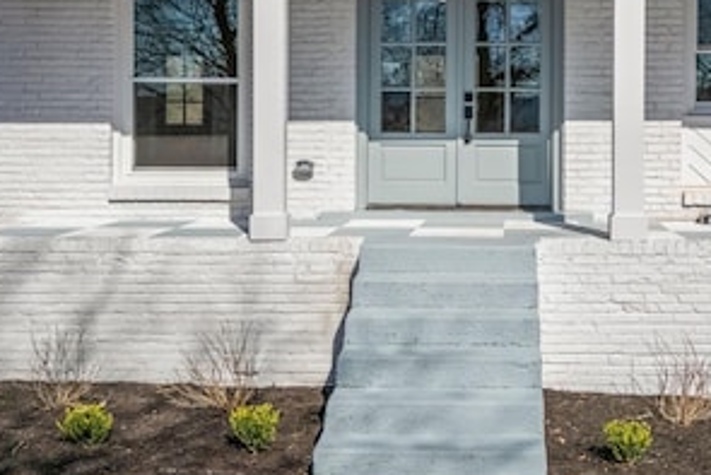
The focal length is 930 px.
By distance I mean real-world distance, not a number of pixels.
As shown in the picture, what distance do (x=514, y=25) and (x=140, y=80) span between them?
339 cm

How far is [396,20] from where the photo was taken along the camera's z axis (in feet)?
27.5

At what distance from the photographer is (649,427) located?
555cm

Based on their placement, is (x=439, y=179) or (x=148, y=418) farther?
(x=439, y=179)

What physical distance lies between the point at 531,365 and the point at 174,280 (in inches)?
101

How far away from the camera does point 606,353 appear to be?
6274mm

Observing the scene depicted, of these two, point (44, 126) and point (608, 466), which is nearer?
point (608, 466)

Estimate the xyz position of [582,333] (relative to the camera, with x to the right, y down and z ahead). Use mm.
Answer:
(1538, 650, 6287)

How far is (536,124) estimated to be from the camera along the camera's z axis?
8309 mm

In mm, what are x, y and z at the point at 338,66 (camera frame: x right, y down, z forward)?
(-145, -1521, 8222)

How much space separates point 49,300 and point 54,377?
0.52 meters

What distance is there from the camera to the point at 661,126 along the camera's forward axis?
25.7 feet

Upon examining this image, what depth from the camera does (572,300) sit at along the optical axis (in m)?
6.28

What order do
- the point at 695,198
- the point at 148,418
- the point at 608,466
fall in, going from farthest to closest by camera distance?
the point at 695,198
the point at 148,418
the point at 608,466

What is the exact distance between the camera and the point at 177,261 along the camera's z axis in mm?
6644

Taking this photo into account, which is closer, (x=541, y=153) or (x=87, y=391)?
(x=87, y=391)

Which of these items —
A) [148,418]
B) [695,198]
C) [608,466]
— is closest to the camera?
[608,466]

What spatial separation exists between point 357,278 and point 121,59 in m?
3.61

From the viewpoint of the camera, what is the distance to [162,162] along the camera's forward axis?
340 inches

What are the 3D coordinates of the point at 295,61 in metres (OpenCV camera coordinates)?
(-0.53, -1.56, 8.25)

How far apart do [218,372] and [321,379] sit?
700 mm

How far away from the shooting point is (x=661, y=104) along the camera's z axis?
7.83 meters

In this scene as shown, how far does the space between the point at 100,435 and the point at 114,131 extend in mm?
3574
